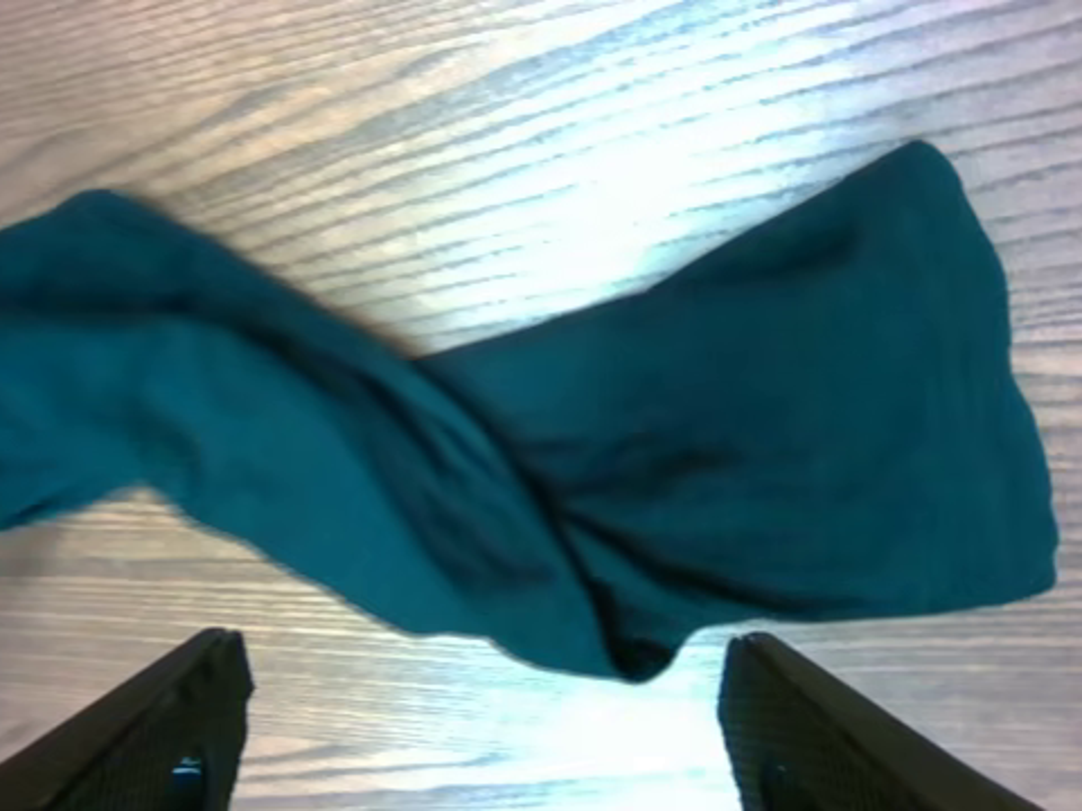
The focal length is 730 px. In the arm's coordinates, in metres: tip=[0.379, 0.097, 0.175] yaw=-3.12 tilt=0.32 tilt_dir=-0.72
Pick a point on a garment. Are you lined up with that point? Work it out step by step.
Garment: pixel (726, 451)
Spot straight below the gripper: (603, 393)
Error right in the image ≈ 0.045 m
Error up in the image ≈ -0.018 m
Image right, in the arm's axes = (cos(yaw), sin(yaw)) = (cos(-3.12), sin(-3.12)) = (-1.000, -0.022)
Image up, in the arm's axes = (-sin(yaw), cos(yaw)) = (0.022, -1.000)
Move = error right × image right + error up × image up = 0.045 × (-1.000, -0.022) + (-0.018) × (0.022, -1.000) = (-0.045, 0.017) m
Goal = tip + move = (0.379, 0.097) + (-0.045, 0.017) = (0.334, 0.114) m
Length of the move = √((-0.045)² + 0.017²) = 0.048 m
Lined up (within 0.02 m)? 0.048 ≥ 0.02, so no
